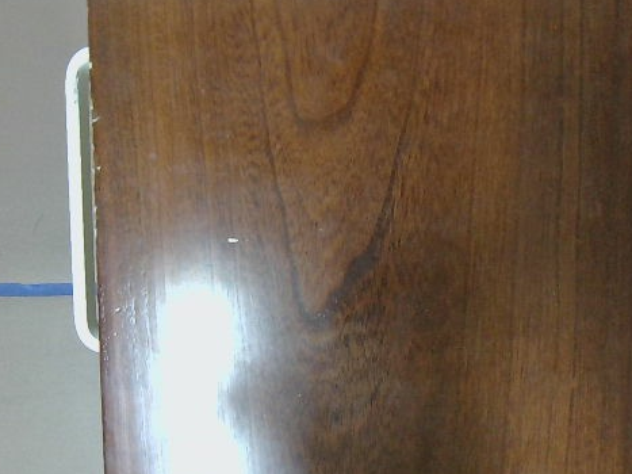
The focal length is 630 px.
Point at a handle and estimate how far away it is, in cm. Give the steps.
Position in the image: (77, 84)
Edges: (76, 53), (86, 346)
Span in the image = √((86 − 76)² + (346 − 53)²) = 293 px
Actual span ≈ 17.0 cm
Depth = focal length × actual span / span in the image = 630 × 17.0 / 293 = 36.6 cm
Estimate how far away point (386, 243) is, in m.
0.29
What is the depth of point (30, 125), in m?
0.50
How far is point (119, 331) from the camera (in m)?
0.29
